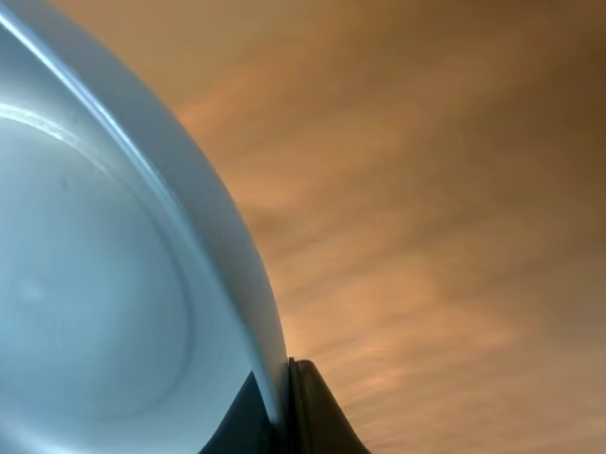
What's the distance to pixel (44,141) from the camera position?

10.5 centimetres.

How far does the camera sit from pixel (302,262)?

40.4 centimetres.

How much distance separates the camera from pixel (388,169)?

39.2 centimetres.

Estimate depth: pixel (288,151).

42.9 centimetres.

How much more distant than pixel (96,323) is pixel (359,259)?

26.6 centimetres.

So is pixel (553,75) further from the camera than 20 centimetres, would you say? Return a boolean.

True

